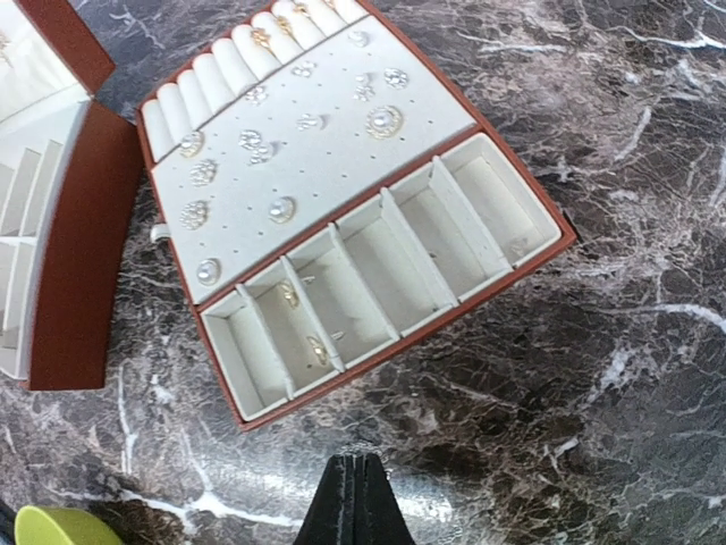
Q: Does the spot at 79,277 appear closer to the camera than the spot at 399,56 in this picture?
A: no
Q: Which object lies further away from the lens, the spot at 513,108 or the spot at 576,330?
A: Looks like the spot at 513,108.
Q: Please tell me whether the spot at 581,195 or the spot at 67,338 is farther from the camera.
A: The spot at 67,338 is more distant.
